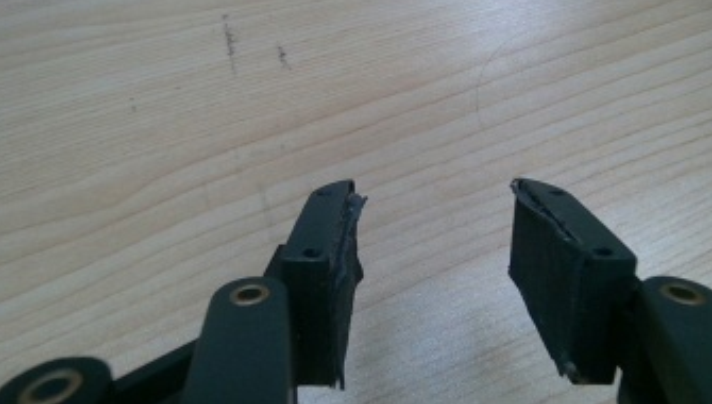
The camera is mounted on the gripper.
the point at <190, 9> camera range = 0.220m
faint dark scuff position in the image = <228, 41>
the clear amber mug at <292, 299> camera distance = can't see any clear amber mug
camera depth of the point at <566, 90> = 0.170m
